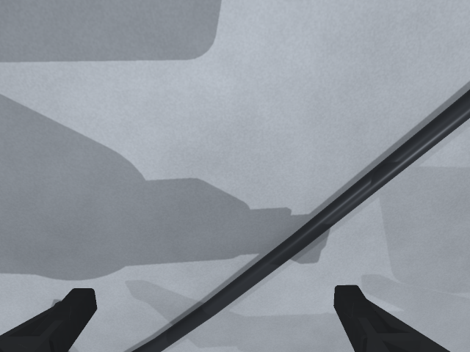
how far do I still have to push forward to be even with the spot at 435,199
Answer: 17 mm
aim check on the spot at 435,199, tolerance 50 mm
Reply YES or NO.
Answer: NO
Is the spot at 147,336 to your left, gripper-wise? Reply YES or NO.
Answer: YES
Along the approach vector, what's the offset from the TCP to the spot at 147,336?
Answer: 26 mm
In the wrist camera image, what side-to-side and up-down translation aligns the tool tip with the spot at 423,180?
Answer: right by 75 mm / up by 39 mm
